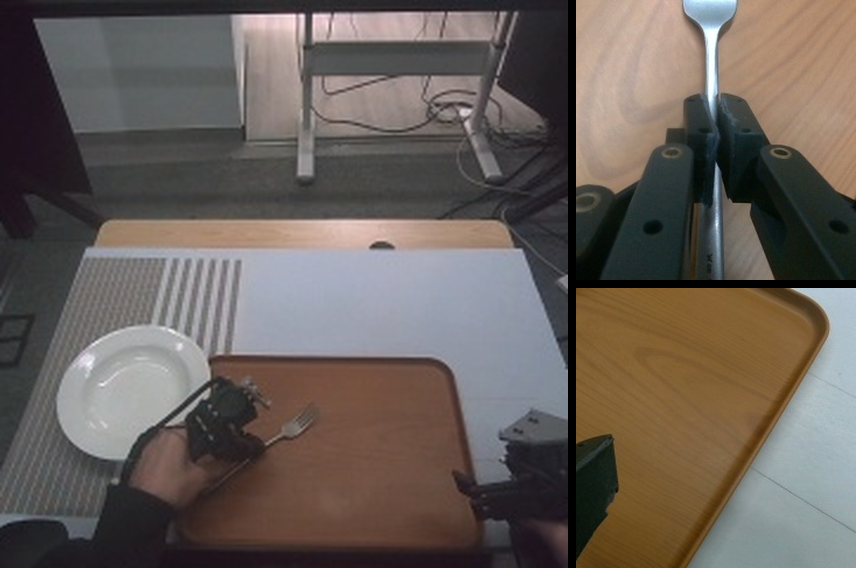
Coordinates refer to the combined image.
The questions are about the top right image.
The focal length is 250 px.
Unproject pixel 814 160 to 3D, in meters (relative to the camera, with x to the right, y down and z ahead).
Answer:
(0.047, 0.010, 0.126)

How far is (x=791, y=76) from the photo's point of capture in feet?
0.40

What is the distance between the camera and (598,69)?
0.10 meters

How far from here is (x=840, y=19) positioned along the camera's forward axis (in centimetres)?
12.9

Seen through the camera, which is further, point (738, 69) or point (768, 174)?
point (738, 69)

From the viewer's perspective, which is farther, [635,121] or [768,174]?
[635,121]

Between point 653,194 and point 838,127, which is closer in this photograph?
point 653,194

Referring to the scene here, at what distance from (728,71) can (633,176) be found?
6.2cm

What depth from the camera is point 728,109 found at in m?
0.09

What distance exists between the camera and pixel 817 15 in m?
0.13

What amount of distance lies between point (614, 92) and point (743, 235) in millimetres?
86

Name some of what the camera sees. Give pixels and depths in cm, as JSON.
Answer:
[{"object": "fork", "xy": [712, 53], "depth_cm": 11.1}]

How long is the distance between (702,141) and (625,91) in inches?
1.81

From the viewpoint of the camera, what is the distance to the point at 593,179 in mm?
101

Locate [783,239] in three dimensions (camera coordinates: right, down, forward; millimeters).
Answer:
(18, 27, 70)

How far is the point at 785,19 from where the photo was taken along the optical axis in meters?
0.12

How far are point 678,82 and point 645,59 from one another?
0.02 m

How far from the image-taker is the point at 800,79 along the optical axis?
0.407ft
